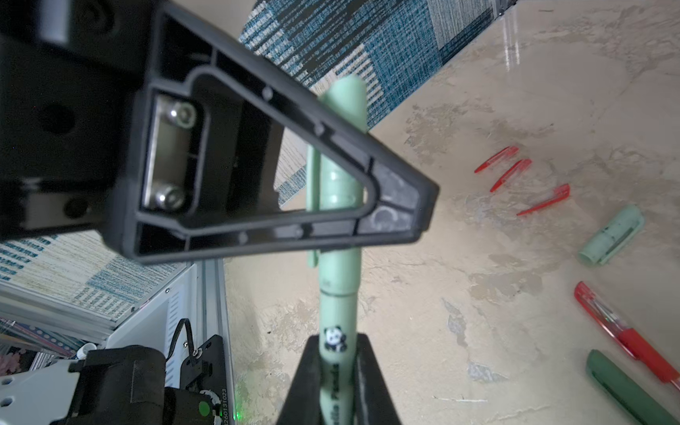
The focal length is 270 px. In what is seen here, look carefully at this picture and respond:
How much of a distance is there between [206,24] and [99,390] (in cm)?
30.2

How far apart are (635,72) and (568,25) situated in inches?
5.57

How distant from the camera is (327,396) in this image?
86 mm

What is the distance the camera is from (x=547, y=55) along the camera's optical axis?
37.2 cm

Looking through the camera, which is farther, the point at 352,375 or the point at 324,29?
the point at 324,29

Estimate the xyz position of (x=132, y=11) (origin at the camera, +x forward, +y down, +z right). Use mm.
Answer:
(62, -45, -50)

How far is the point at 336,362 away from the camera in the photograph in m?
0.088

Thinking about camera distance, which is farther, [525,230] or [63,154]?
[525,230]

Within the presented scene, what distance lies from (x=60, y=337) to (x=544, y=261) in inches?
30.80

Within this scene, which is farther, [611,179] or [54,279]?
[54,279]

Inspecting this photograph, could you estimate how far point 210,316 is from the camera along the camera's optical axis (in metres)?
0.430

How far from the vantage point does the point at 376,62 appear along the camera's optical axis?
1.644 feet

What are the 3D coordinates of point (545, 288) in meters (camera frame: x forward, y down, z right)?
(0.233, 0.060, 0.175)

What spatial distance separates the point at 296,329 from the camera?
0.338 metres

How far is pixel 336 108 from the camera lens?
0.236 ft

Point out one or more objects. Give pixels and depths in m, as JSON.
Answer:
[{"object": "pale mint pen", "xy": [338, 316], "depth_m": 0.089}]

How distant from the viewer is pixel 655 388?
17.8 centimetres

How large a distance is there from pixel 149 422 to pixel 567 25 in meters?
0.666
